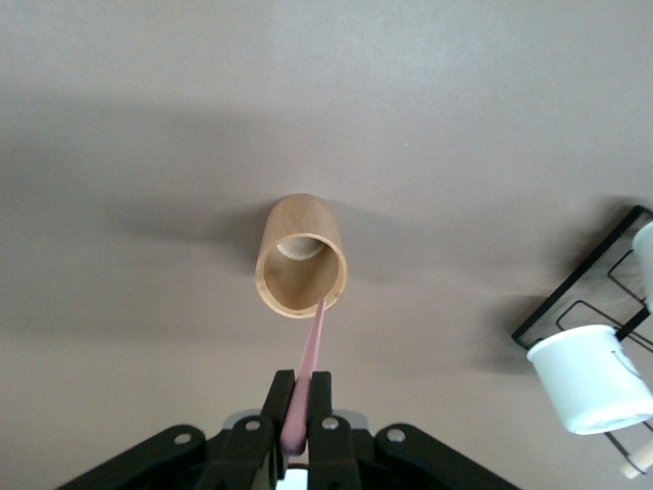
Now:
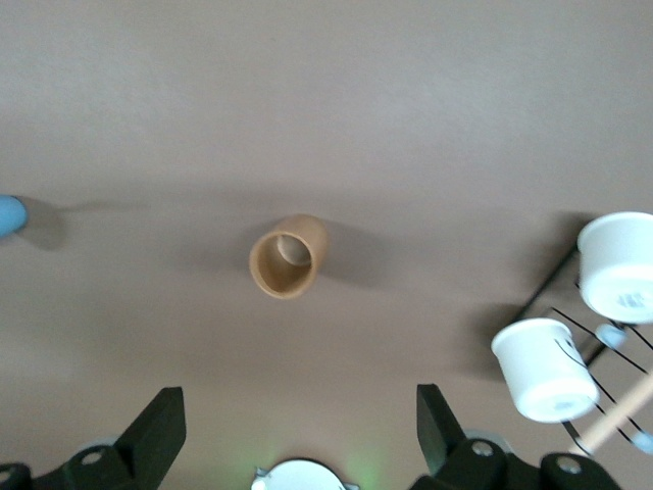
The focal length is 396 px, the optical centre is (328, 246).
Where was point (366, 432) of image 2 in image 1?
hidden
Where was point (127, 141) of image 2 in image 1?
[41, 85]
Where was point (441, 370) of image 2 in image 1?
[455, 366]
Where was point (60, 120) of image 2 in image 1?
out of view
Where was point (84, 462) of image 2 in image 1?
on the gripper
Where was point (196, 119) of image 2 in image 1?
[152, 58]
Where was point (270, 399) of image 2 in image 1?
[256, 407]
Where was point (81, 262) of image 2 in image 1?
out of view
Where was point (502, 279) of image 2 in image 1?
[531, 270]
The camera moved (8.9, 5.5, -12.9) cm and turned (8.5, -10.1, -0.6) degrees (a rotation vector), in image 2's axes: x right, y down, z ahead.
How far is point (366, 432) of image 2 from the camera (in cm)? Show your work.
Same point in image 1: hidden, so can't triangulate
Depth by eye ~ 66.0 cm
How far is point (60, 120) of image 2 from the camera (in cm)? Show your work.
Same point in image 1: out of view, so can't triangulate
Depth by eye ~ 57.9 cm
